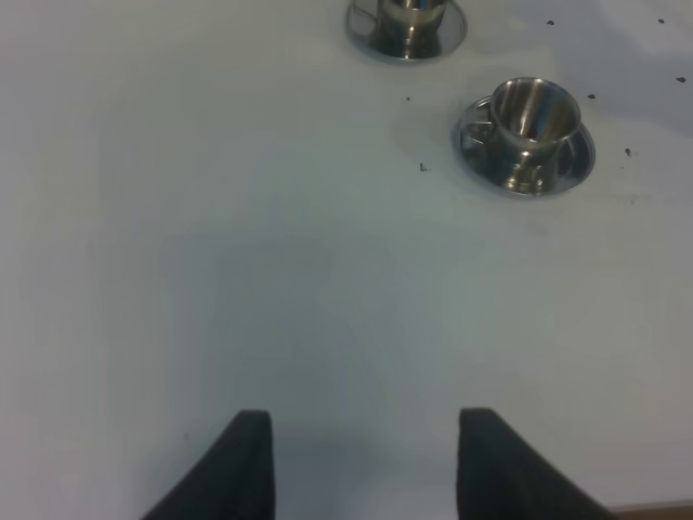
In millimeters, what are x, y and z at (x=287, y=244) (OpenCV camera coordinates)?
(-40, -12, 405)

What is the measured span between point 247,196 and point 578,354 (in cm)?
22.3

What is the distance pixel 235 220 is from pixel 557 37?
0.980 feet

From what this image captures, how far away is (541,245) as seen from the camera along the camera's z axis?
1.364ft

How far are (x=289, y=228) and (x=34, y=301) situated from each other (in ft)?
0.498

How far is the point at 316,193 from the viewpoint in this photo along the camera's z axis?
427mm

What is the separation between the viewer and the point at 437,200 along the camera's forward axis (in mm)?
429

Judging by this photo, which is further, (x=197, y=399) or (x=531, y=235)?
(x=531, y=235)

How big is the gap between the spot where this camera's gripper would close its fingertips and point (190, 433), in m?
0.240

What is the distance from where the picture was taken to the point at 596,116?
0.477 m

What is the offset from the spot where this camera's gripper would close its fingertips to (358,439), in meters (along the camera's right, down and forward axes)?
(0.000, 0.061, 0.220)

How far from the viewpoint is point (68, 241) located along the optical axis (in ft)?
1.303

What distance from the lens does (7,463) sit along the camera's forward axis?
32.8 cm

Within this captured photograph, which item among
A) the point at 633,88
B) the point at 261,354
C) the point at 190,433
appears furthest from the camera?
the point at 633,88

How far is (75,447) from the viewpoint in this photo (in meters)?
0.334

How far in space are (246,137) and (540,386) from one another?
9.78 inches

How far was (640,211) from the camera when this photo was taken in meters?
0.434

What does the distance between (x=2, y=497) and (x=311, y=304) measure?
0.182m

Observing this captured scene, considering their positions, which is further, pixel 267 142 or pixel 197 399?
pixel 267 142

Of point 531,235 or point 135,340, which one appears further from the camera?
point 531,235

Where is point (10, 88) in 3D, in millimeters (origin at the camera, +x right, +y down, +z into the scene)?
(-237, -122, 459)

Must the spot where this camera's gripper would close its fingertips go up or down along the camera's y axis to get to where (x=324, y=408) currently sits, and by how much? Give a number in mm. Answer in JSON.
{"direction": "down", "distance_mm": 47}

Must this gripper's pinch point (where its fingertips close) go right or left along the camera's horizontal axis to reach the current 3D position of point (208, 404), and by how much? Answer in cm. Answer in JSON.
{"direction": "left", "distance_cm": 8.0}

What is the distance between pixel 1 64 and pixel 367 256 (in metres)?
0.300

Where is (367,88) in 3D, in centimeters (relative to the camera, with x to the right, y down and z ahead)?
(1.1, -12.8, 48.0)

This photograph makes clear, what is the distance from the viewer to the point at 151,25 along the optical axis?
1.641ft

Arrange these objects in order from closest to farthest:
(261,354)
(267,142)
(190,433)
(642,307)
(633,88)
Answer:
(190,433) → (261,354) → (642,307) → (267,142) → (633,88)
